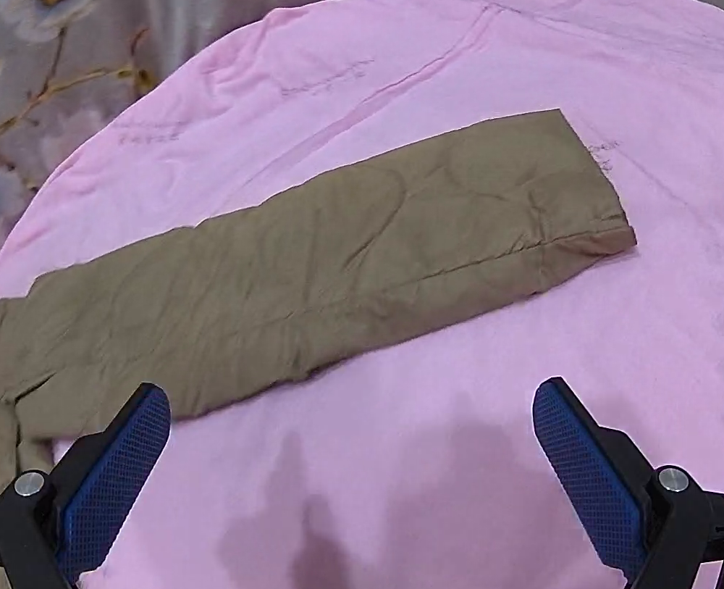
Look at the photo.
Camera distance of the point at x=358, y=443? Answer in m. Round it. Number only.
0.17
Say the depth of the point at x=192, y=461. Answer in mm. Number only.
193
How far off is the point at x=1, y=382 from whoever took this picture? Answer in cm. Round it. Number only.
25
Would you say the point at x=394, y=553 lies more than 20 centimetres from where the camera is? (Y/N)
N
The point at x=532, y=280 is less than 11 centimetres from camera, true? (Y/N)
N
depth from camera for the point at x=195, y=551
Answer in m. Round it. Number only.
0.16
